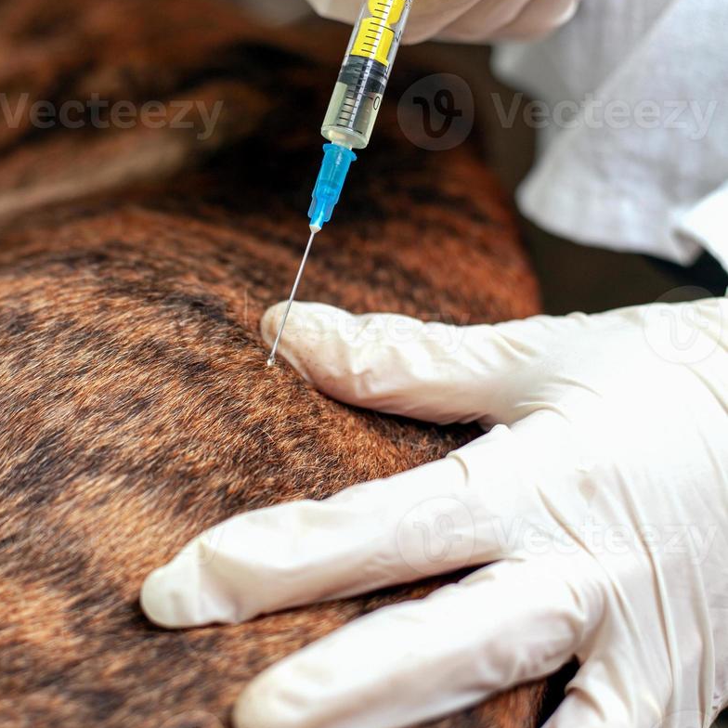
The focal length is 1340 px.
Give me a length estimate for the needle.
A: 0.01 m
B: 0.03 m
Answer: B
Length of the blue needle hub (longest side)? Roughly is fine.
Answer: 0.02 m
